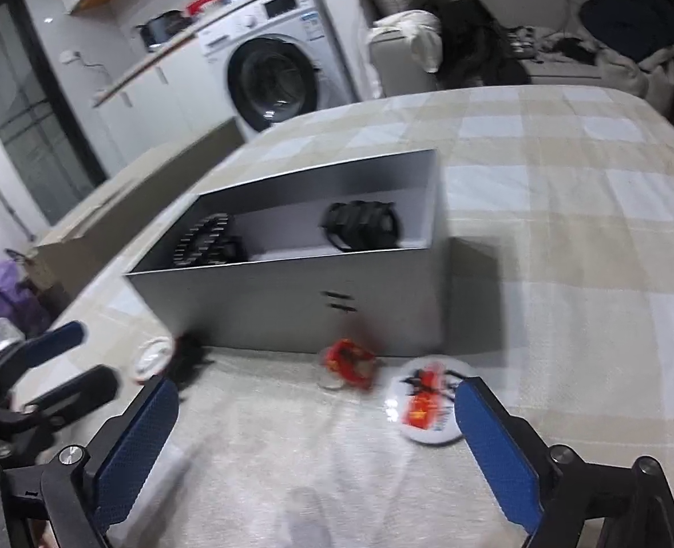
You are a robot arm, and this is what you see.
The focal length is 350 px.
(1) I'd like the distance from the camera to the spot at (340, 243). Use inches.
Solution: 8.4 inches
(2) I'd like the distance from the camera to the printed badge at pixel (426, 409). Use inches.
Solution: 5.3 inches
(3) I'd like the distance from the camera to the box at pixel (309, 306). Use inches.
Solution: 6.3 inches
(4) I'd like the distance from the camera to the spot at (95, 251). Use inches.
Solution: 17.1 inches
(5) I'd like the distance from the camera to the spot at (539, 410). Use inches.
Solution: 4.8 inches
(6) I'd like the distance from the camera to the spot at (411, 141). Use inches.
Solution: 14.9 inches
